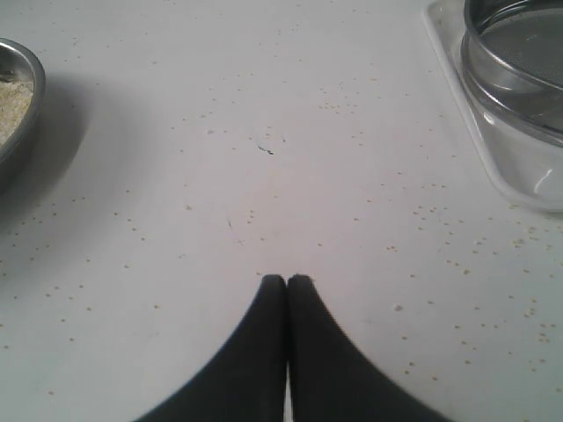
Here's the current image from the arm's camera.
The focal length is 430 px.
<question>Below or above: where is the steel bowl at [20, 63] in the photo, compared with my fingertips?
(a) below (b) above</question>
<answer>(b)</answer>
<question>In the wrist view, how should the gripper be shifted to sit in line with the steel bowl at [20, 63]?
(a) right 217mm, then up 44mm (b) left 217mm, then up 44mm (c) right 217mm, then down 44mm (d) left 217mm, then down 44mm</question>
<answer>(b)</answer>
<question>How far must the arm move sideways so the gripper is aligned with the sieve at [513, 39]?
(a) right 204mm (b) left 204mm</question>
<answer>(a)</answer>
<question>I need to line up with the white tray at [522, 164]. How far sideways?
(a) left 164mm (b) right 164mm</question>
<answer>(b)</answer>
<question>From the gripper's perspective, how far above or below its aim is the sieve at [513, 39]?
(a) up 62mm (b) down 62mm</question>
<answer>(a)</answer>
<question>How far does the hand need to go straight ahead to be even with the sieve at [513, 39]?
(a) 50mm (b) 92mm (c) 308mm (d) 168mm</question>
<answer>(c)</answer>
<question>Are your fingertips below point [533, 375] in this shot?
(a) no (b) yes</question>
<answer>(a)</answer>
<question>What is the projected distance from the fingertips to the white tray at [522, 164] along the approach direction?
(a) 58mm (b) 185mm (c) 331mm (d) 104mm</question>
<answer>(b)</answer>
